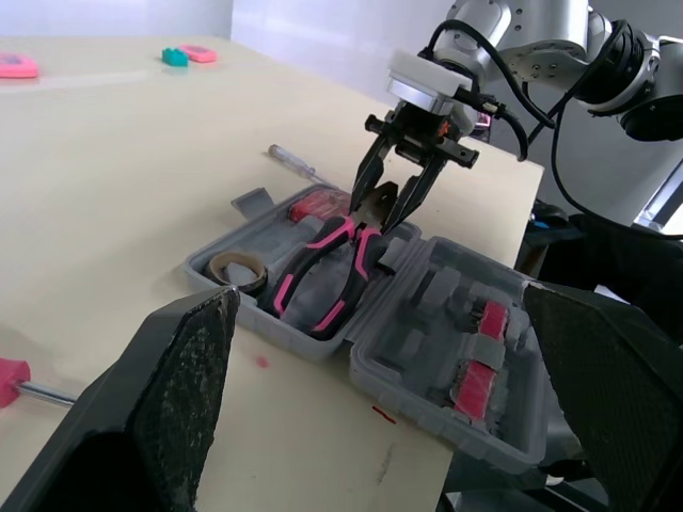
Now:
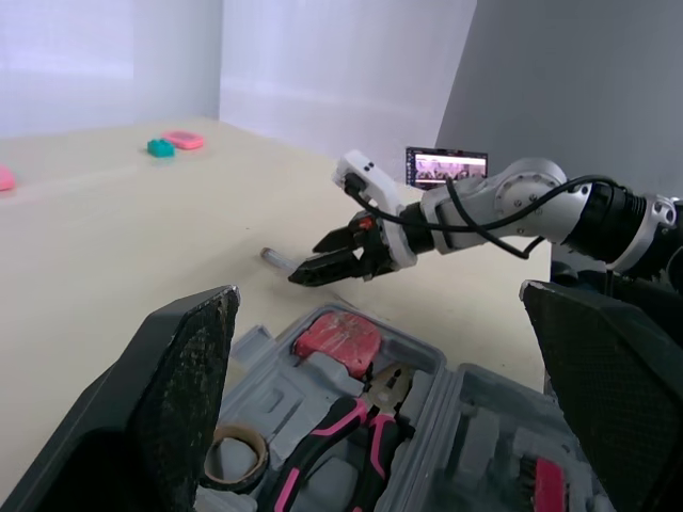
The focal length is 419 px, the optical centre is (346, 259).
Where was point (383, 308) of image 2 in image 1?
hidden
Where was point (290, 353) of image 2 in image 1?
[287, 217]
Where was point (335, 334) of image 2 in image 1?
[326, 204]
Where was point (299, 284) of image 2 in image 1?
[300, 173]
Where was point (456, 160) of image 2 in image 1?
hidden
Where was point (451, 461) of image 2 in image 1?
[415, 296]
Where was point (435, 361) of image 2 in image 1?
[411, 232]
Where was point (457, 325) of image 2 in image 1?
[438, 215]
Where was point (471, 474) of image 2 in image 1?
[430, 304]
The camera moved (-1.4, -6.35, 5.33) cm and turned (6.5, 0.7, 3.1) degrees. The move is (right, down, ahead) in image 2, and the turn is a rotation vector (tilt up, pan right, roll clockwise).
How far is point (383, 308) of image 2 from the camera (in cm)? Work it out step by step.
Match in image 1: hidden, so can't triangulate
Estimated depth: about 39.7 cm
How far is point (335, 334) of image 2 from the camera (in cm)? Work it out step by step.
Match in image 1: (326, 204)
Lens distortion: small
With the camera's turn undone = (326, 204) rotated by (-6.5, -0.7, -3.1) degrees = (319, 253)
Parallax in y = 253 - 334 = -81 px
Pixels from centre = 253 - 259 = -6 px
Depth = (focal length * move down - pixels from centre * move ahead) / parallax = (419 * (-6.35) - (-6) * 5.33) / (-81) = (-2660.65 - (-31.98)) / (-81) = -2628.67 / (-81) = 32.5 cm
